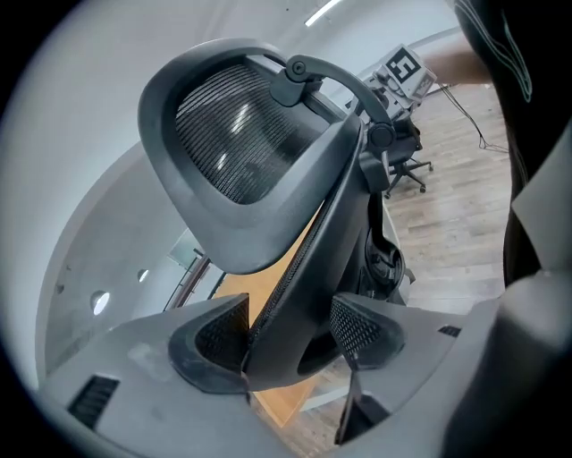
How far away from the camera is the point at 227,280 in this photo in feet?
3.367

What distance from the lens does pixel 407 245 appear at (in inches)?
35.18

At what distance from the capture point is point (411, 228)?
94.0 centimetres

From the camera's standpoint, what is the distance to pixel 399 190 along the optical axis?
1.295 metres
